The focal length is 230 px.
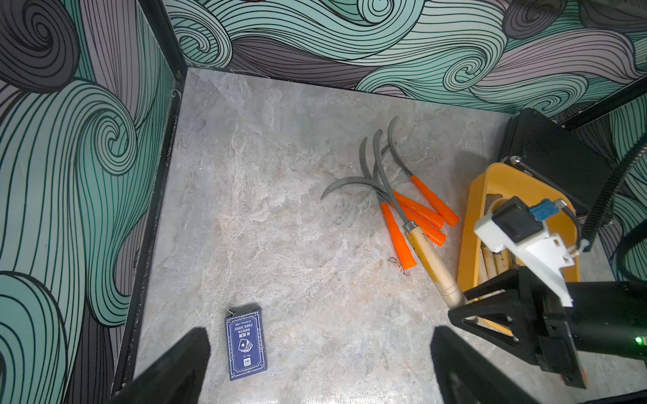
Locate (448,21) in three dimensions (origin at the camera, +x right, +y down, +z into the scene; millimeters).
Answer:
(278, -373, 490)

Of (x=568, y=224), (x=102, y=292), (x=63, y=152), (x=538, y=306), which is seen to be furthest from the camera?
(x=568, y=224)

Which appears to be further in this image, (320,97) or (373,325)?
(320,97)

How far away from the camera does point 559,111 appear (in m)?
0.729

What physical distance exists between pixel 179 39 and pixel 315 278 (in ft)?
1.903

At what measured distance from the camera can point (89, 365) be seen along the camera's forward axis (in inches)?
13.40

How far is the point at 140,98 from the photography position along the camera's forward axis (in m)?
0.437

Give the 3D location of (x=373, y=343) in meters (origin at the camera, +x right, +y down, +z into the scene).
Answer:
(0.106, 0.251, 0.441)

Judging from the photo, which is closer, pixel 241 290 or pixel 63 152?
pixel 63 152

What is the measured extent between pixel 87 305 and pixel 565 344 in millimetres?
567

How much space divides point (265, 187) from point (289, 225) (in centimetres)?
9.2

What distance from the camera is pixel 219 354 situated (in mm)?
388

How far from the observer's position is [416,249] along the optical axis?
28.5 cm

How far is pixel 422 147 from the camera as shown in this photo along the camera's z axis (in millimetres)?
600

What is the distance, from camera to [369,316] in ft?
1.488

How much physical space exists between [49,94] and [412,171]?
0.634 m

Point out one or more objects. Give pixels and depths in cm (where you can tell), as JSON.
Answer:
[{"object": "table", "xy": [280, 175], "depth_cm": 49.9}, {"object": "wooden-handled sickle", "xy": [425, 256], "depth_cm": 27.8}, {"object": "yellow tray", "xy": [469, 224]}, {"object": "orange-handled sickles", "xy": [417, 209], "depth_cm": 52.5}]

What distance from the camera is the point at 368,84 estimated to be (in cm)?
62.6
